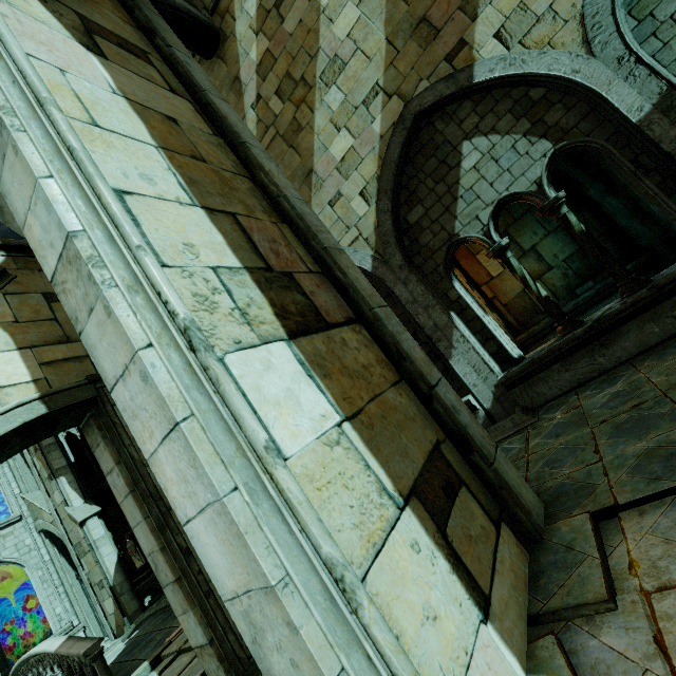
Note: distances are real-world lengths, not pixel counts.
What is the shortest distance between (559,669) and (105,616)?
20308mm

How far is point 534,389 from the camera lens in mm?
5645

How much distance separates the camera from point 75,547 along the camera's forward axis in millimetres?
15547

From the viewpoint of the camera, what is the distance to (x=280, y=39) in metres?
7.18

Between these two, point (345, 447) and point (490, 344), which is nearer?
point (345, 447)

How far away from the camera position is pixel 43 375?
197 inches

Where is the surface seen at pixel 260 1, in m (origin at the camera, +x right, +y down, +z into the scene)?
(-1.67, -7.25, 7.28)

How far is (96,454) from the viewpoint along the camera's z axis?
17.5ft

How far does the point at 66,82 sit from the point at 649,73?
21.8 ft

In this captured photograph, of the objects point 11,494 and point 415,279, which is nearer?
point 415,279

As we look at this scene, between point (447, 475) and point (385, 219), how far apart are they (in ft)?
16.9

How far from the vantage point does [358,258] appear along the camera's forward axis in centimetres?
699

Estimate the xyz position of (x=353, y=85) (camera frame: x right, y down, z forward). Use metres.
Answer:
(0.30, -4.91, 6.55)

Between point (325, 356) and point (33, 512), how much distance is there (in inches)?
943

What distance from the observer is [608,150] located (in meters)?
4.84

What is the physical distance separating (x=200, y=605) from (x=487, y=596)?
435cm

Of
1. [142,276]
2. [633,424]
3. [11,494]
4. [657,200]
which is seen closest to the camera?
[142,276]

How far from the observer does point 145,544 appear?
197 inches

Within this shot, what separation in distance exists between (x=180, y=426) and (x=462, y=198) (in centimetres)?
598

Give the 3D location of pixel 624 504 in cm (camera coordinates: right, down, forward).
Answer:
(225, 131, 265)

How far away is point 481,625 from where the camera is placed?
1962mm

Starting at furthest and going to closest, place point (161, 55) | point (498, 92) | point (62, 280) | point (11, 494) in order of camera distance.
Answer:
point (11, 494), point (498, 92), point (161, 55), point (62, 280)

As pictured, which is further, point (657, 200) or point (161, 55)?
point (657, 200)
